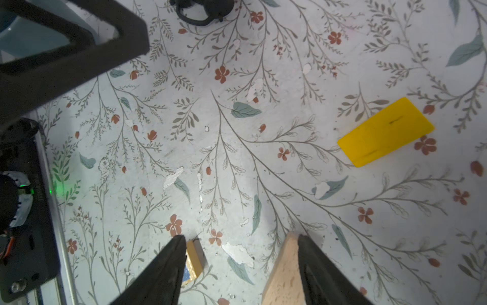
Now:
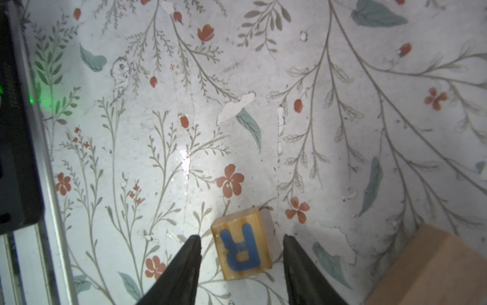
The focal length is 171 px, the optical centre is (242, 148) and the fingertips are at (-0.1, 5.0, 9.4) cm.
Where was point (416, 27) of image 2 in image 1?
[266, 114]
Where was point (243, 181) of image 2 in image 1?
[182, 224]
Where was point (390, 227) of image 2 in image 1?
[270, 238]
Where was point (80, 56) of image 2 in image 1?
[80, 160]
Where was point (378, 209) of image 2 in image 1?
[262, 228]
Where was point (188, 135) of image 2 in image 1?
[147, 200]
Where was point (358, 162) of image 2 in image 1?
[246, 200]
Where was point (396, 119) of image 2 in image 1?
[263, 170]
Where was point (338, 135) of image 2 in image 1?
[233, 185]
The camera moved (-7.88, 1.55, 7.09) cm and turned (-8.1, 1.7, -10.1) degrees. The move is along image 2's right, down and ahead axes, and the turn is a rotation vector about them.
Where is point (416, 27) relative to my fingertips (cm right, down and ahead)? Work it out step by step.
In image 1: (266, 114)
Lens distortion: small
Without the rotation = (266, 114) rotated by (8.1, -1.7, 10.1) degrees = (270, 93)
Parallax in x = 270 - 416 = -146 px
Pixels from centre = 270 - 242 = 28 px
Depth = (focal length * move right - pixels from centre * move ahead) / parallax = (171 * (-7.88) - 28 * 7.09) / (-146) = (-1347.48 - 198.52) / (-146) = -1546 / (-146) = 10.6 cm
Right of the camera ~ 10.9 cm
Down from the camera ~ -7.1 cm
Offset = (right, down, depth) - fingertips = (10.9, -7.1, 10.6) - (-0.1, 5.0, 9.4) = (11.0, -12.1, 1.2) cm
Is that point where the fingertips would close? no
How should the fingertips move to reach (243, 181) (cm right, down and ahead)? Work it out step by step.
In image 1: (182, 224)
Lens distortion: small
Without the rotation = (182, 224) rotated by (8.1, -1.7, 10.1) degrees = (169, 186)
Parallax in x = 169 - 243 = -74 px
Pixels from centre = 169 - 242 = -73 px
Depth = (focal length * move right - pixels from centre * move ahead) / parallax = (171 * (-7.88) - (-73) * 7.09) / (-74) = (-1347.48 - (-517.57)) / (-74) = -829.91 / (-74) = 11.2 cm
Right of the camera ~ 0.1 cm
Down from the camera ~ 2.0 cm
Offset = (right, down, depth) - fingertips = (0.1, 2.0, 11.2) - (-0.1, 5.0, 9.4) = (0.2, -3.0, 1.8) cm
Is that point where the fingertips would close? no
